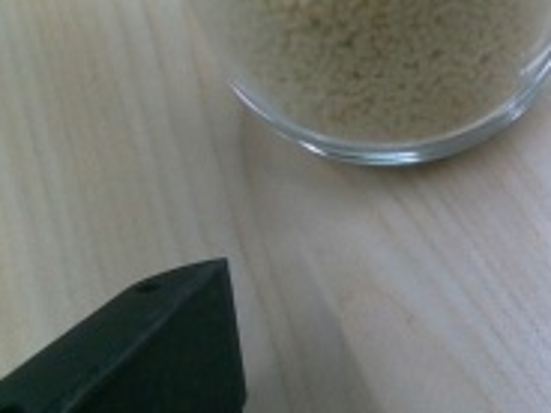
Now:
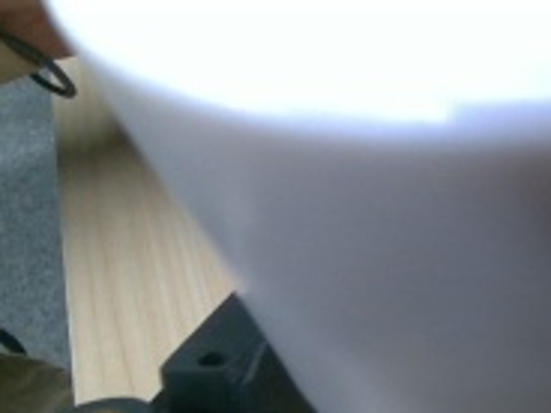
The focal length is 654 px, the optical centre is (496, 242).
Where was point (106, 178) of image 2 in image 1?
out of view
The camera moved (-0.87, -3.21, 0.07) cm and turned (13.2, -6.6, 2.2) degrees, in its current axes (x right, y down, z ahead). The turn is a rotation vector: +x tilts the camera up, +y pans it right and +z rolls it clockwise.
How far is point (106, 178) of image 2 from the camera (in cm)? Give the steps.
In image 1: out of view, so can't triangulate
Depth by eye ≈ 20.5 cm
